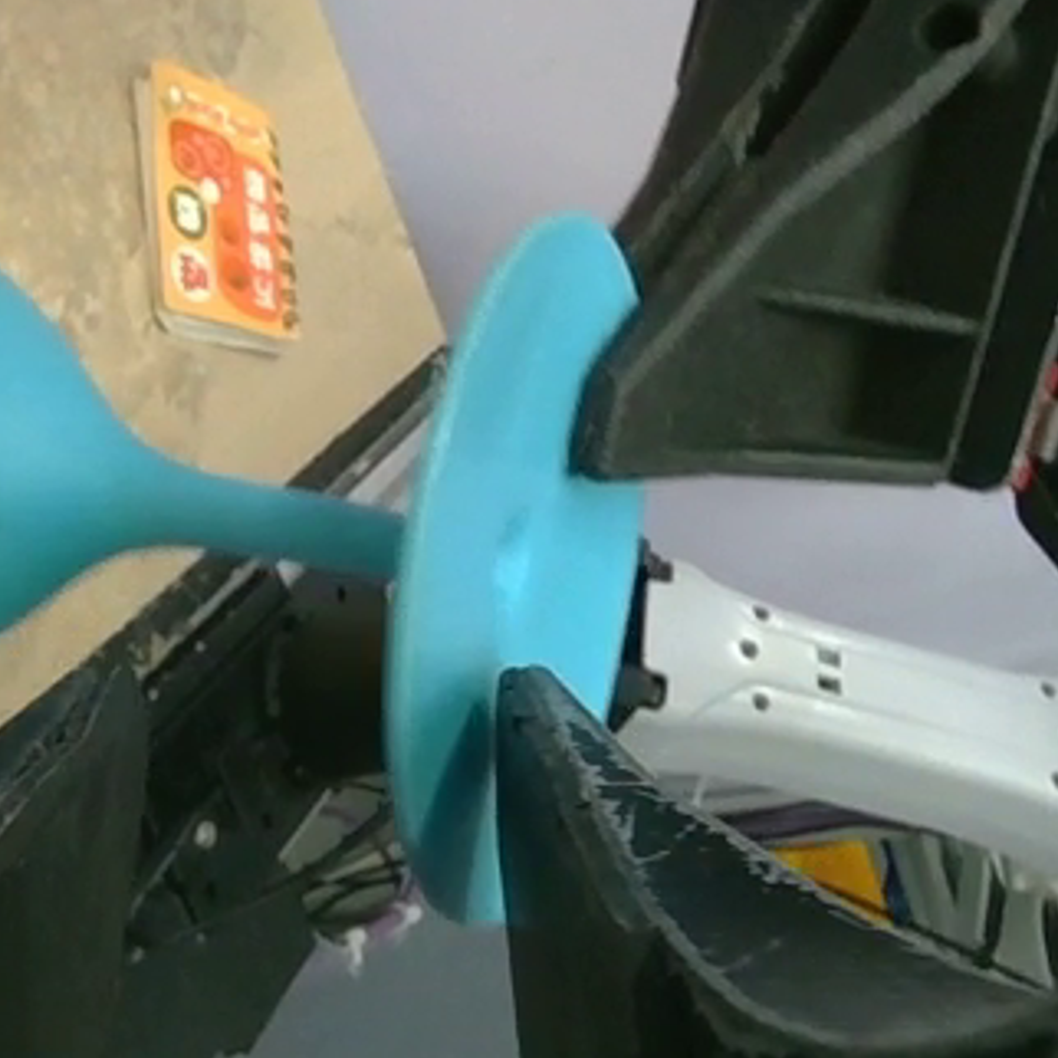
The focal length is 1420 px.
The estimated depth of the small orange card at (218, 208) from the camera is 58cm.
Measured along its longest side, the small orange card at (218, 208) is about 12cm.
